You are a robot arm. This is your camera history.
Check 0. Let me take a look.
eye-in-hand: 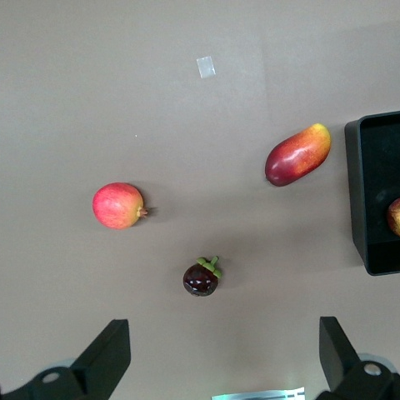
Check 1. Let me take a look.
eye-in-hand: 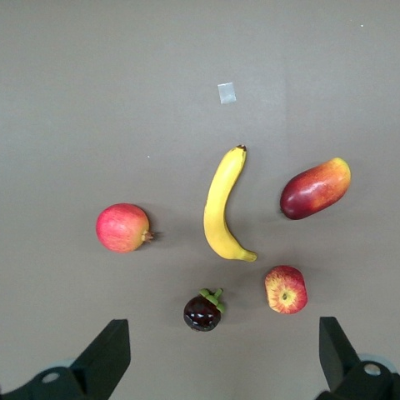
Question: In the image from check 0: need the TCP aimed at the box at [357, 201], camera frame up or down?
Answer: Up.

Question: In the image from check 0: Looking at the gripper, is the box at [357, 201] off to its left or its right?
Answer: Right.

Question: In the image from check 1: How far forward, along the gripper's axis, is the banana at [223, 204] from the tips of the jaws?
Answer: 34.5 cm.

